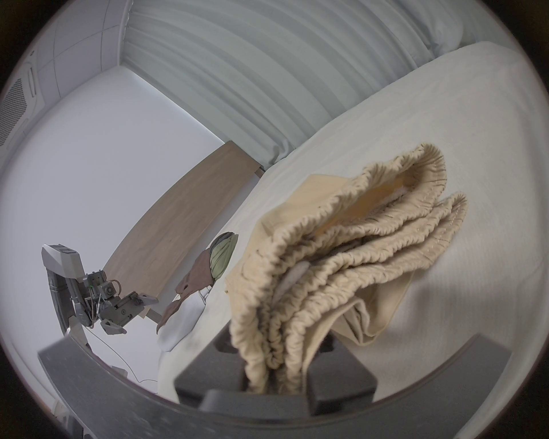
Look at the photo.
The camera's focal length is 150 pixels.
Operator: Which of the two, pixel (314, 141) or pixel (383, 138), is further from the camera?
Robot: pixel (314, 141)
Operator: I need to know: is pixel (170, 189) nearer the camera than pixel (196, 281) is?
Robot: no
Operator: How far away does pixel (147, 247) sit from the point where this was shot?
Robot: 29.3in
